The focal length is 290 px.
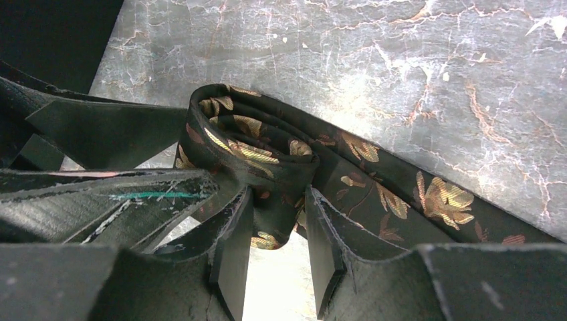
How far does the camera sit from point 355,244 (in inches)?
3.05

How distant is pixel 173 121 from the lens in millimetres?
187

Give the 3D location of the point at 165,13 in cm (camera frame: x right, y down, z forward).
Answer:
(-8.6, -10.9, 21.2)

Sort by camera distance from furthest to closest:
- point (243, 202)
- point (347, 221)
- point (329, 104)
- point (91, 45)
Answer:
point (91, 45), point (329, 104), point (243, 202), point (347, 221)

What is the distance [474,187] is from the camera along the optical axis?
0.138 m

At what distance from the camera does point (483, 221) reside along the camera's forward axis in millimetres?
135

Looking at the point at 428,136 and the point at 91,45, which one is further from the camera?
the point at 91,45

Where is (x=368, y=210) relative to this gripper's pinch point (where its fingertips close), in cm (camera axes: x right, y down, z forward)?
(4.8, 0.9, 0.5)

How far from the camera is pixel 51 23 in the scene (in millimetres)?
206

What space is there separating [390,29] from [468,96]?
50 millimetres

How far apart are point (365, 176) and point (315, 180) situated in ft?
0.093

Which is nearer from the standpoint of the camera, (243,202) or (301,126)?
(243,202)

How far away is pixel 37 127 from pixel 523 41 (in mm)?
239

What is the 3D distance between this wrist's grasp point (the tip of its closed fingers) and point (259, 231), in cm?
2.2

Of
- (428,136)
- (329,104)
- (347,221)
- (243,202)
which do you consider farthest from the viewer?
(329,104)

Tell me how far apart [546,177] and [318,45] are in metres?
0.125

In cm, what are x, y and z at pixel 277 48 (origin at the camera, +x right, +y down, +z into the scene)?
(-0.3, -6.9, 17.5)

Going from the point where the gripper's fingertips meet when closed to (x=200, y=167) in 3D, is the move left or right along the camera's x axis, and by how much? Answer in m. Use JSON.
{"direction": "left", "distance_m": 0.040}

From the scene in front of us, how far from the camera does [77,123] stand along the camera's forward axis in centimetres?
16.2

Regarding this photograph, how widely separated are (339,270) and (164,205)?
8.8cm

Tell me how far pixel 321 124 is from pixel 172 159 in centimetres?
13.0

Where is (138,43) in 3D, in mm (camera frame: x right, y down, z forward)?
(-115, -94, 230)

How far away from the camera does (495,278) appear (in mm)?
32

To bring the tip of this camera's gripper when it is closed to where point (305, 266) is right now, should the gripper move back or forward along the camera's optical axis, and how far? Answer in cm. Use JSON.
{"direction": "forward", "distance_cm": 4.0}

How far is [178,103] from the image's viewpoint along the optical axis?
21.9 centimetres

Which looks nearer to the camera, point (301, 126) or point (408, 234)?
point (408, 234)

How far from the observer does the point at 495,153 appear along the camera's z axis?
5.22 inches
